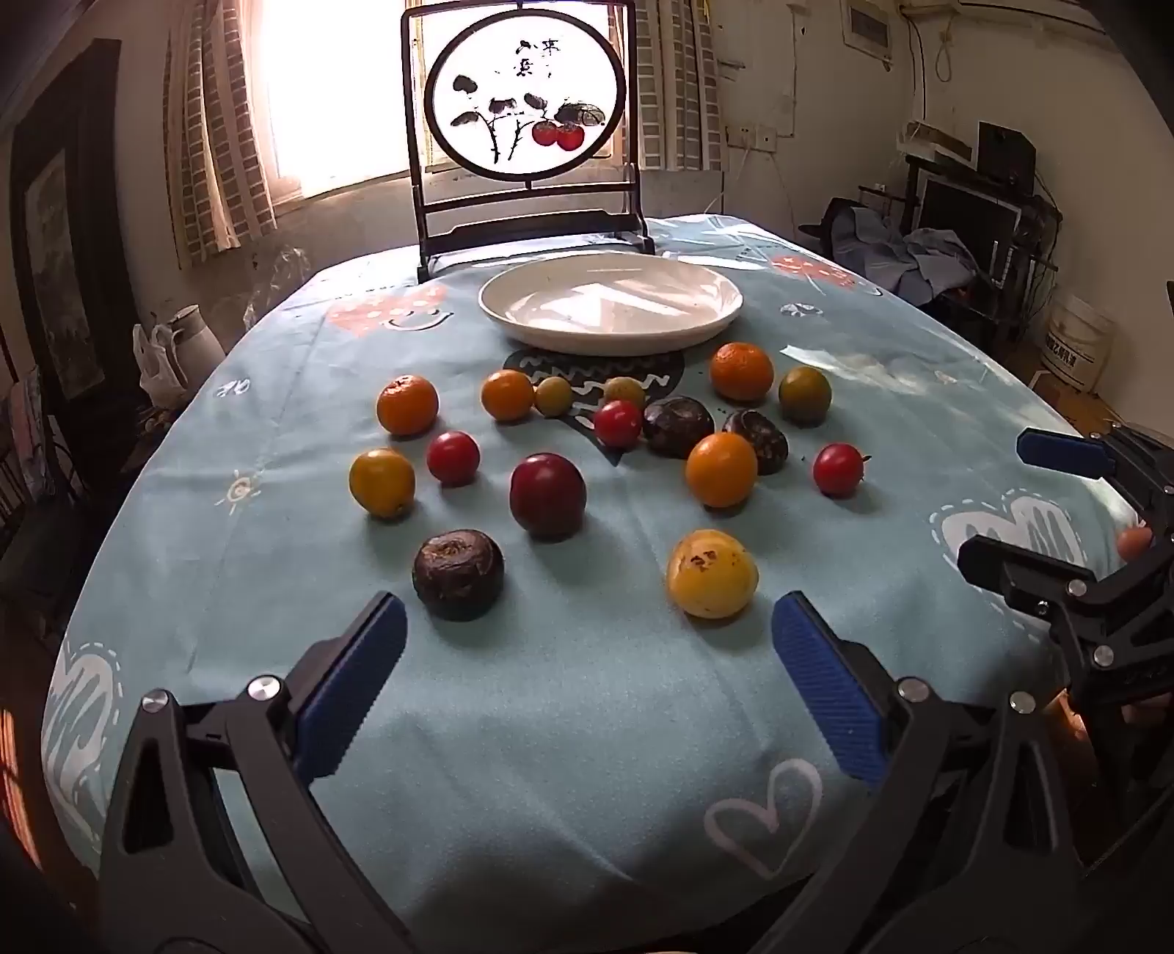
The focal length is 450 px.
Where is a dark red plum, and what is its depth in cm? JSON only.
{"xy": [547, 496], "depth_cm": 20.8}
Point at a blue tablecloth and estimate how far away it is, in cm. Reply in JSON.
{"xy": [573, 705], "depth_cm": 14.8}
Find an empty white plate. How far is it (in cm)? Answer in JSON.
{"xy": [610, 303], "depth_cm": 45.1}
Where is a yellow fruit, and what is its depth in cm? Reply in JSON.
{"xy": [710, 573], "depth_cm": 16.5}
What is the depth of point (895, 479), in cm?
23.3
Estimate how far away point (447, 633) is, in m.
0.179
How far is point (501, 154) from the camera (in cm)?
56.2
